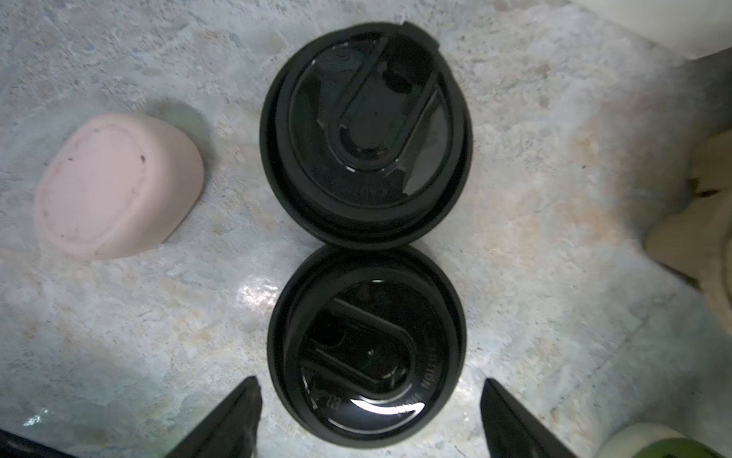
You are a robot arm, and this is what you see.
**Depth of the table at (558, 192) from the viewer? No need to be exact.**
14cm

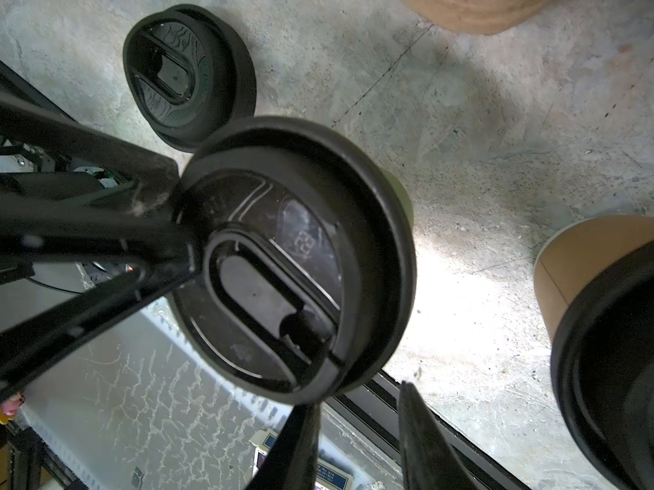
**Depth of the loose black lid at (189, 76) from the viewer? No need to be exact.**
19cm

